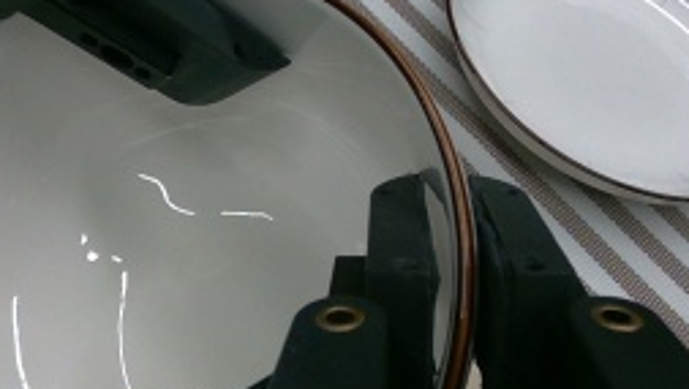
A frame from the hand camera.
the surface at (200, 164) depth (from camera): 14.0 cm.
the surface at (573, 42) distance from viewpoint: 29.9 cm.
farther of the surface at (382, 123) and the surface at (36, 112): The surface at (36, 112).
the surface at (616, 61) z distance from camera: 29.7 cm.
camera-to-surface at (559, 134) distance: 26.4 cm.
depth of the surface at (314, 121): 11.3 cm.
